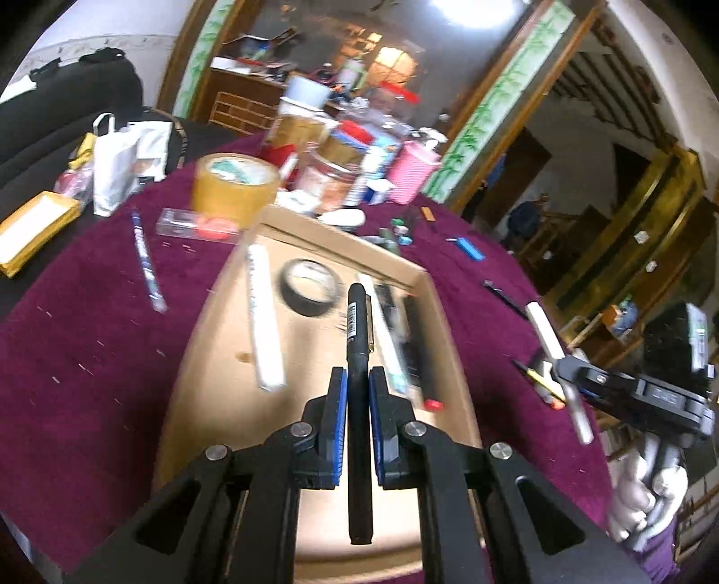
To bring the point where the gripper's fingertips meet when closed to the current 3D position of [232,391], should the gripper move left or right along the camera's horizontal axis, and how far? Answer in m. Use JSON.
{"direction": "left", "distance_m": 0.083}

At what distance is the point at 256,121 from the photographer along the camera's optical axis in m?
1.012

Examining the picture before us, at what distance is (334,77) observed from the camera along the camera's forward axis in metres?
0.951

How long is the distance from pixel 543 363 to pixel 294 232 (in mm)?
434

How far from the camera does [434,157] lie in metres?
0.511

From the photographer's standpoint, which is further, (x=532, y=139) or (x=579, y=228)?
(x=532, y=139)

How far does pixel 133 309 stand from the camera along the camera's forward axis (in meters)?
0.157

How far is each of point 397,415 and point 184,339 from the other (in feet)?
0.527

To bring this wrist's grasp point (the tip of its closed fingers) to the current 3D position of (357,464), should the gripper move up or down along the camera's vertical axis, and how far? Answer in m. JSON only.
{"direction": "down", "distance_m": 0.025}

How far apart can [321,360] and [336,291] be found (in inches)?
2.96

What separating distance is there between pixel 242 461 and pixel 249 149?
0.523 meters

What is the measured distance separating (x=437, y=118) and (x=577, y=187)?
456.6 cm

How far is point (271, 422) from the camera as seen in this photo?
0.529 ft

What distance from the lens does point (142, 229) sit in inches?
7.91

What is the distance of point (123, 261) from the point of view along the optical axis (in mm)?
172

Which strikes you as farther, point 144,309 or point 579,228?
point 579,228

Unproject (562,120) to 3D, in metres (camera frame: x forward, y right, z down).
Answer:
(2.915, 3.463, -3.066)

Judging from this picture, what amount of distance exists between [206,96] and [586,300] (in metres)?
2.869

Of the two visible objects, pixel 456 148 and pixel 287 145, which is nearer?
pixel 287 145

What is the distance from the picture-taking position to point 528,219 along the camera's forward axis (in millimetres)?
2723

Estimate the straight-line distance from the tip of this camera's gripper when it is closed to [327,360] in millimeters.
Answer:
90

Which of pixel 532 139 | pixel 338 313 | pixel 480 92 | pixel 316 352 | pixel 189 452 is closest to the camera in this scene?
pixel 189 452

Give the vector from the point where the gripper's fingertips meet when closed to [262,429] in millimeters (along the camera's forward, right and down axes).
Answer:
(24, -60, 46)

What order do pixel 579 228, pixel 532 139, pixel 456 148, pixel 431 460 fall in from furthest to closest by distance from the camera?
pixel 532 139 → pixel 579 228 → pixel 456 148 → pixel 431 460

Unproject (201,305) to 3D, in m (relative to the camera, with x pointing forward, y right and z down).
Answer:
(0.195, -0.124, 0.003)

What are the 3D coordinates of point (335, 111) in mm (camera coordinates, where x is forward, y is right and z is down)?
(983, -99, -819)

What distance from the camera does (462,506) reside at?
47 millimetres
